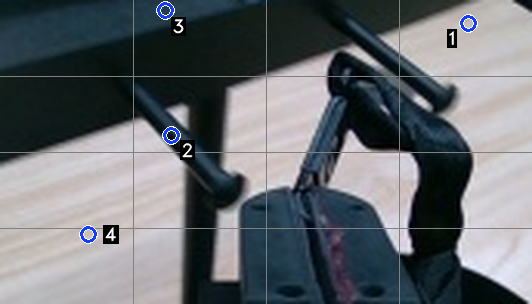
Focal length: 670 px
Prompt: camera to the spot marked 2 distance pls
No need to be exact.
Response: About 0.13 meters

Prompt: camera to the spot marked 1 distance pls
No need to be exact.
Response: About 0.56 meters

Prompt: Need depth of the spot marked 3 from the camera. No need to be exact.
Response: About 1.71 meters

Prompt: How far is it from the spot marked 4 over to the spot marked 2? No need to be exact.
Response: About 0.24 meters

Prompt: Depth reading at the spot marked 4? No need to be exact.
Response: About 0.36 meters

